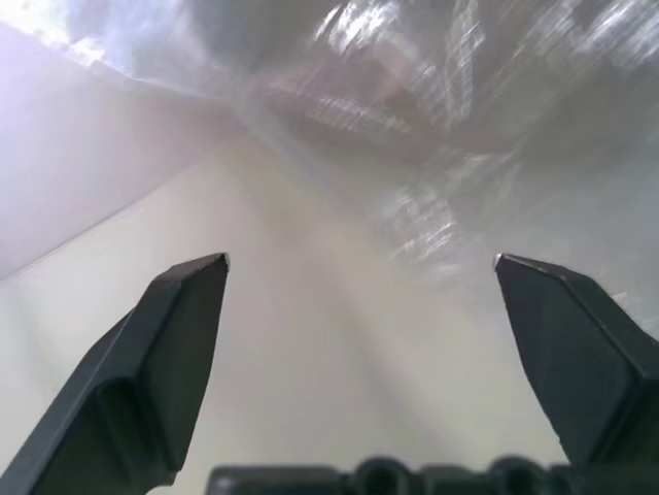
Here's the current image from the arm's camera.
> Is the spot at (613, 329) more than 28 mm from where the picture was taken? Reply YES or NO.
YES
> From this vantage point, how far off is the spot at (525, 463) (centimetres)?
5.5
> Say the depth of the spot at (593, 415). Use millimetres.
67
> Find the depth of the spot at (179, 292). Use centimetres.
7.4
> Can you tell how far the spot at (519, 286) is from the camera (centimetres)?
9.3
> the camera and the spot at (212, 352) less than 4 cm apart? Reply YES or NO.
NO
